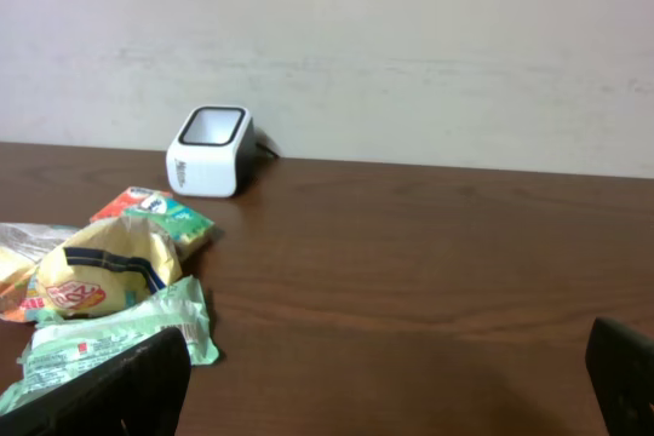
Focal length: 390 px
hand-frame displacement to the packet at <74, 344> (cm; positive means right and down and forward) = -21, 12, 13
